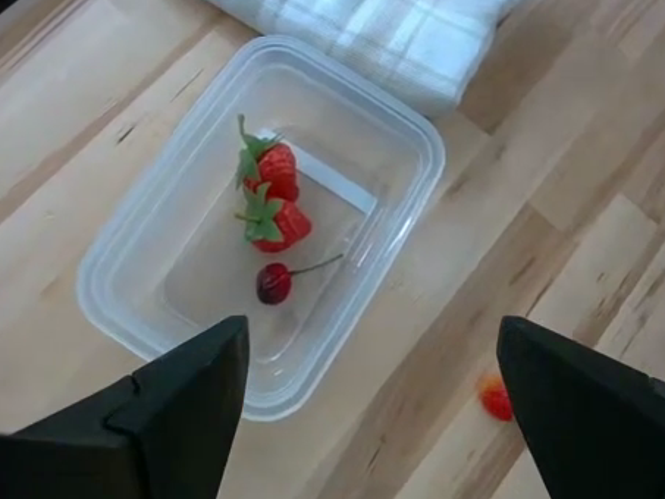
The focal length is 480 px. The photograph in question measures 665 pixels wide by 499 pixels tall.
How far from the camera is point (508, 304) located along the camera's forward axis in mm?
289

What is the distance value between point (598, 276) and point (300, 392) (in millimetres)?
208

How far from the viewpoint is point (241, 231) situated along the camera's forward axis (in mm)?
281

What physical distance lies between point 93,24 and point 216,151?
0.369 ft

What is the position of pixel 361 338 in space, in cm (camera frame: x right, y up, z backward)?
(1.7, -5.2, -27.7)

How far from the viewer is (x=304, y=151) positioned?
29.5 centimetres

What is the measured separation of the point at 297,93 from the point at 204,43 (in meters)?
0.07

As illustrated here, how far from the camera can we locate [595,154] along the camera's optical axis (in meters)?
0.32

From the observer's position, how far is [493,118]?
31.4 cm

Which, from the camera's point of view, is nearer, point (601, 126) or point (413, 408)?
point (413, 408)

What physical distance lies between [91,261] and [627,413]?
21.7cm

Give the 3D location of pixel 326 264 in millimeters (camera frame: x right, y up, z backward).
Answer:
(-3, -9, -282)

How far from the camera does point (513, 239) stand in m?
0.30

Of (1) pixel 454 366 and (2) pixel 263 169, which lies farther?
(1) pixel 454 366

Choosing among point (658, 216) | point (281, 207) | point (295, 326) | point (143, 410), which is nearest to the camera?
point (143, 410)

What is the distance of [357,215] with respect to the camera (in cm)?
29.0

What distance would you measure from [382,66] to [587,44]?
168mm

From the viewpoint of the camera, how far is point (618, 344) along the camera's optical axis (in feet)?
0.96

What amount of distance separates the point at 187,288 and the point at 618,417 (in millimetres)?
238

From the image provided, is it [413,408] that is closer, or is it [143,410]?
[143,410]

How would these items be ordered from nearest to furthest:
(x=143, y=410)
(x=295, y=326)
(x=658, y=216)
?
(x=143, y=410) < (x=295, y=326) < (x=658, y=216)

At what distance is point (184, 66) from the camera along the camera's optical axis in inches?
11.72

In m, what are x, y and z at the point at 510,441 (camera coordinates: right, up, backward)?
(0.104, -0.112, -0.273)
